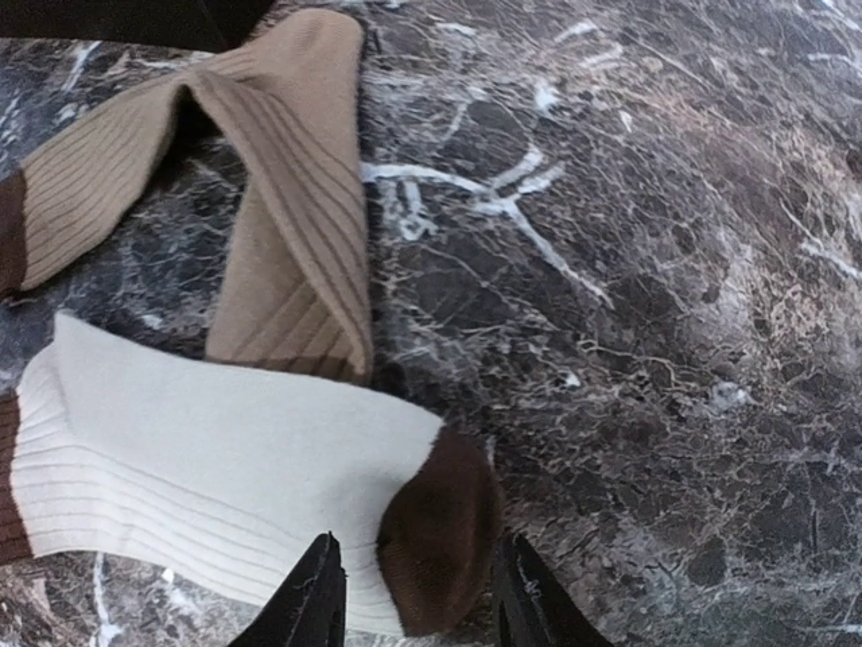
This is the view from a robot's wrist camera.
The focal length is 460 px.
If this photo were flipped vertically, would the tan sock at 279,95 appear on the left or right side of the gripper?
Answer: Left
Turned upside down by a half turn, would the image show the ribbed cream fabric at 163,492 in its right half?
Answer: Yes
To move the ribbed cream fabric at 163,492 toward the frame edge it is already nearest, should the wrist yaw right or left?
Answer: Right
